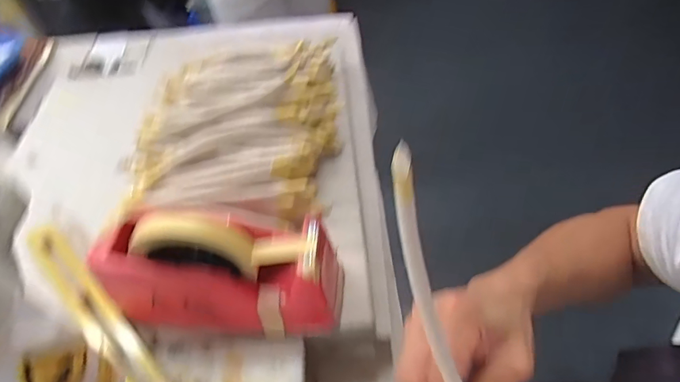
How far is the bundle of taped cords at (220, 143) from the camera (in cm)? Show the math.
Edges: (136, 145), (341, 146)
Real size ~ 24.6 cm
Apparent size = sqrt((341 - 136)**2 + (146 - 145)**2) = 205 px
Focal length ~ 440 px
Depth = focal length * real size / apparent size = 440 * 24.6 / 205 = 52.8 cm
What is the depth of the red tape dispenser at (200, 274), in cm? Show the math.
Edges: (89, 269), (344, 277)
Real size ~ 21.6 cm
Apparent size = sqrt((344 - 89)**2 + (277 - 269)**2) = 255 px
Depth = focal length * real size / apparent size = 440 * 21.6 / 255 = 37.3 cm
